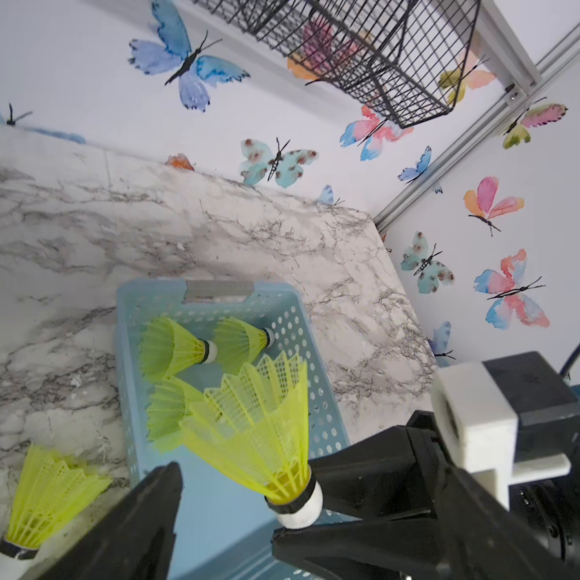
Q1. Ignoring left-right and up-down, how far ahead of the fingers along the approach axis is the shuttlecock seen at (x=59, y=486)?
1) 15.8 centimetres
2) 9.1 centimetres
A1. 2)

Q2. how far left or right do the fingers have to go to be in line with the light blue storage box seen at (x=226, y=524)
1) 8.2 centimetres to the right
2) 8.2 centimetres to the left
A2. 2)

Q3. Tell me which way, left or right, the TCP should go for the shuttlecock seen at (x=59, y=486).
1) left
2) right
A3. 1)

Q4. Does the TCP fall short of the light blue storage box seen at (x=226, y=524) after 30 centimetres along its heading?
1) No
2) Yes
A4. 1)

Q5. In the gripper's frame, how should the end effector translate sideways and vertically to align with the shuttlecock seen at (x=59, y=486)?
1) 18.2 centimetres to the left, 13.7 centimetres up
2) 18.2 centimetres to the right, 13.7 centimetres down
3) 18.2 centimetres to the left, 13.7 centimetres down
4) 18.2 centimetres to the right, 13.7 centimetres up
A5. 3)

